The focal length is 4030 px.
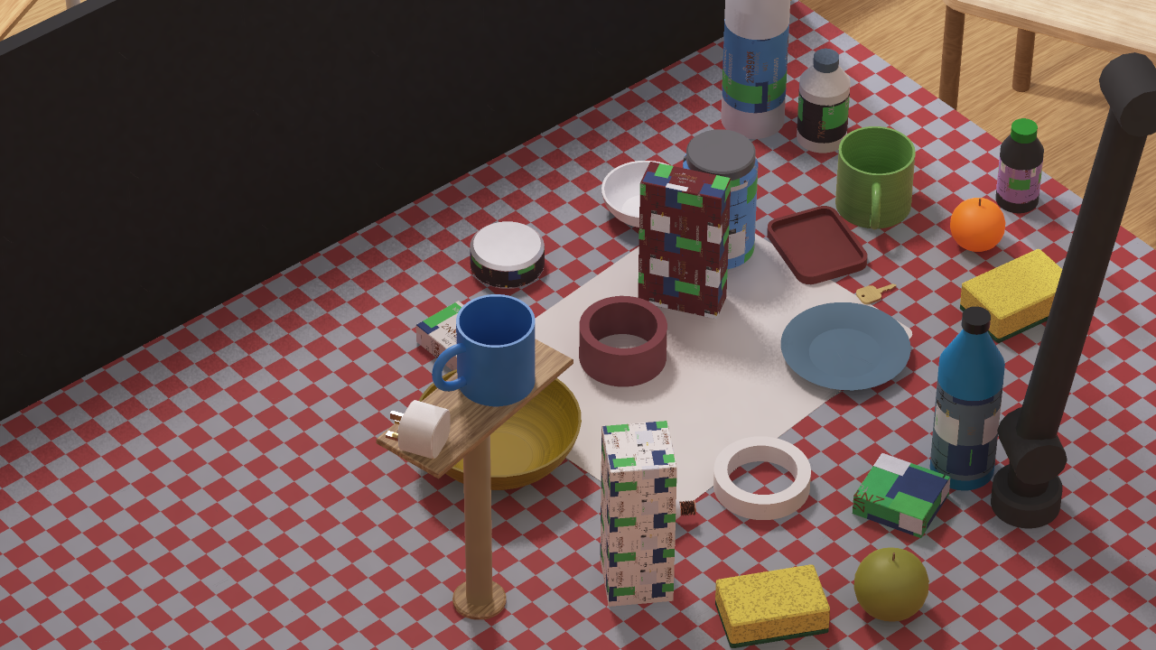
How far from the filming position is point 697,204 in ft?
14.58

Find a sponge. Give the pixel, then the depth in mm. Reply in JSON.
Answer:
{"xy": [772, 606], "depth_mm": 4171}

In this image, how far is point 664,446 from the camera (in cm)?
411.5

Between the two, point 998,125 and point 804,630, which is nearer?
point 804,630

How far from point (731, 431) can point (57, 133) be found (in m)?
0.80

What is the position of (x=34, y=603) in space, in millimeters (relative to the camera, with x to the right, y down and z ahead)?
(-569, 292, 4220)

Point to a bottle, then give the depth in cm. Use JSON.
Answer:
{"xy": [968, 404], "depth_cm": 426.4}

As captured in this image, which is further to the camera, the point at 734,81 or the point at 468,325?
the point at 734,81

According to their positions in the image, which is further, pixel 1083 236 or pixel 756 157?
pixel 756 157

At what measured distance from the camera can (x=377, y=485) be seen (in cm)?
435.2

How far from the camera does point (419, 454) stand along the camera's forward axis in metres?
3.95

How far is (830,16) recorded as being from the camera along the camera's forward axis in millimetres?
6412

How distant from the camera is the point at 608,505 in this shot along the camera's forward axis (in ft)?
13.57

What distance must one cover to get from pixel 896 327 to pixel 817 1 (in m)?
1.99

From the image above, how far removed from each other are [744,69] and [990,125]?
61.27 inches

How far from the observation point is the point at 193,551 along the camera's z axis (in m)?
4.28

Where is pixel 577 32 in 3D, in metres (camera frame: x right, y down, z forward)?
(-0.001, -0.352, 4.832)

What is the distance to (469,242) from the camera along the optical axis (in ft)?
15.25

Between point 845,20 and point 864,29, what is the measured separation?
0.121ft
